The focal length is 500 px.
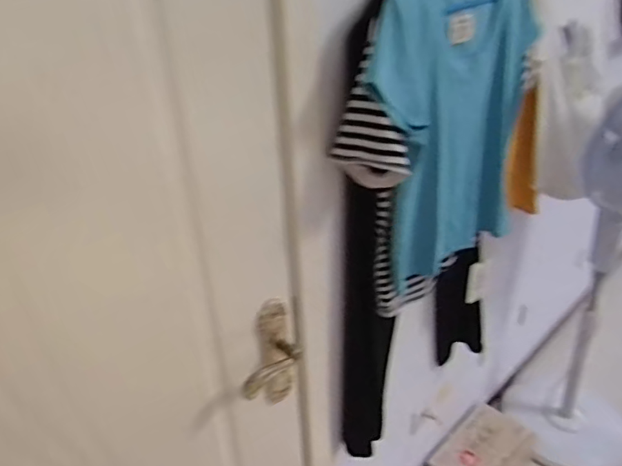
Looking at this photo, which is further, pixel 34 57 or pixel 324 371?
pixel 324 371

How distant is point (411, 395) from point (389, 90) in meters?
0.972

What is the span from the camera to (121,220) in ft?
1.805

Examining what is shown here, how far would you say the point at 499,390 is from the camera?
6.309 ft

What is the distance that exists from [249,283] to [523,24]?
707mm

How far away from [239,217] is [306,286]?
20.8 centimetres

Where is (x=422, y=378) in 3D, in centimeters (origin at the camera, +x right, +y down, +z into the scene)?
(30.0, 39.7, 140.7)

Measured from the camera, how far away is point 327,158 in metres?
0.752

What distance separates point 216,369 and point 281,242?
0.215 m

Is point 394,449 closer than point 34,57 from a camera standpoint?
No

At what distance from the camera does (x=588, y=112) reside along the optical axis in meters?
1.334

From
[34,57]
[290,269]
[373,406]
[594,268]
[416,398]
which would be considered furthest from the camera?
[594,268]

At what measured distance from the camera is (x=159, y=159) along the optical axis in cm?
56.0

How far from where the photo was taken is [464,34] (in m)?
0.847

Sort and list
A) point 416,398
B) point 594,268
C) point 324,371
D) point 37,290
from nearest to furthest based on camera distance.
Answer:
point 37,290 → point 324,371 → point 416,398 → point 594,268

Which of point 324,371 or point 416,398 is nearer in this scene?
point 324,371

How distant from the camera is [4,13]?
16.22 inches

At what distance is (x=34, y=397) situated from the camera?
1.810ft

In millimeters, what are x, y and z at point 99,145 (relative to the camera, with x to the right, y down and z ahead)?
(-222, -92, 509)

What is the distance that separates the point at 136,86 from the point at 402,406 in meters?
1.185

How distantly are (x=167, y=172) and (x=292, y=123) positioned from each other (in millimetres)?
198

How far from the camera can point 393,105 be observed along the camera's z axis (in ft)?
2.349

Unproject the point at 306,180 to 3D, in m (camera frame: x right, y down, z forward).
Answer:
(-0.008, -0.078, 0.743)
